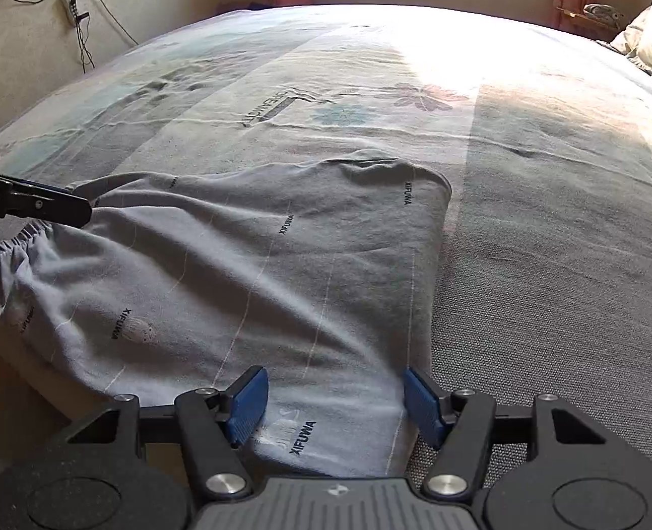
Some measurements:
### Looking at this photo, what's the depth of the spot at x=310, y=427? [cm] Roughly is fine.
The spot at x=310, y=427 sits 15 cm from the camera.

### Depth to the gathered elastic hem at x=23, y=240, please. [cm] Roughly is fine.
Seen from the camera, the gathered elastic hem at x=23, y=240 lies at a depth of 23 cm.

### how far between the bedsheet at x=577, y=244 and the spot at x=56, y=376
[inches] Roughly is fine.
As the crow flies, the bedsheet at x=577, y=244 to the spot at x=56, y=376 is 14 in.

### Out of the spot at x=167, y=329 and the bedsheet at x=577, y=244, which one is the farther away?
Measured from the camera, the farther of the spot at x=167, y=329 and the bedsheet at x=577, y=244 is the bedsheet at x=577, y=244.

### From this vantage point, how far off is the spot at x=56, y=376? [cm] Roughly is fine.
From where the picture was taken, the spot at x=56, y=376 is about 19 cm away.

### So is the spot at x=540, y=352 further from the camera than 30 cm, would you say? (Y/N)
N

